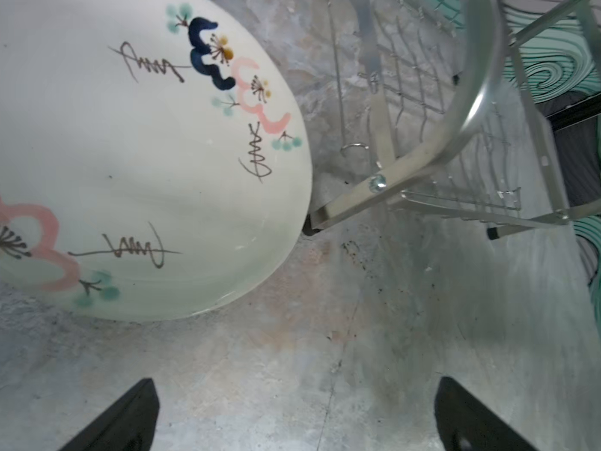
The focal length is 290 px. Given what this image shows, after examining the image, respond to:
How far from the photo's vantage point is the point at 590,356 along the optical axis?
1.679ft

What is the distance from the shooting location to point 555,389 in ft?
1.350

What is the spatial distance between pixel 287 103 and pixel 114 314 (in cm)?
17.1

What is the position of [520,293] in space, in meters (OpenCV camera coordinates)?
(0.314, 0.091, 0.417)

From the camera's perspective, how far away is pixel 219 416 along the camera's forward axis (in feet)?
0.544

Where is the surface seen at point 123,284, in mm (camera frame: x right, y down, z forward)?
(-87, 27, 141)

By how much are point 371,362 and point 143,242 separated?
0.190 m

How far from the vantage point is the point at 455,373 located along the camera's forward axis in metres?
0.294

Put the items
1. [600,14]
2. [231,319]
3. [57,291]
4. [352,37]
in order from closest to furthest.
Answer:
[57,291]
[231,319]
[352,37]
[600,14]

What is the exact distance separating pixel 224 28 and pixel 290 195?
120 millimetres

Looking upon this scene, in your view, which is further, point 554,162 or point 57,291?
point 554,162

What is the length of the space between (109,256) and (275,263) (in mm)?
89

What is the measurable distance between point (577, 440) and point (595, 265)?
39.9 cm

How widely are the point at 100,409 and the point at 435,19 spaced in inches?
23.62

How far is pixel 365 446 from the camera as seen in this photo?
217mm

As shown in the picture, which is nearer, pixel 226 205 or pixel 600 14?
pixel 226 205

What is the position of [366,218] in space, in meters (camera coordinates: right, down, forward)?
(0.062, -0.006, 0.271)

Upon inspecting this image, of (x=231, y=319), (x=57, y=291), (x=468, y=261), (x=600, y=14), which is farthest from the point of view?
(x=600, y=14)

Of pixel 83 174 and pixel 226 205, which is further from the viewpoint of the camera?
pixel 226 205

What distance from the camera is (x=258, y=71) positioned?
0.216 m

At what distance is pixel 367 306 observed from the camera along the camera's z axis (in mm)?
248

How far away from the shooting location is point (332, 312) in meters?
0.226

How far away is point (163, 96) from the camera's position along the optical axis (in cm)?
18.0
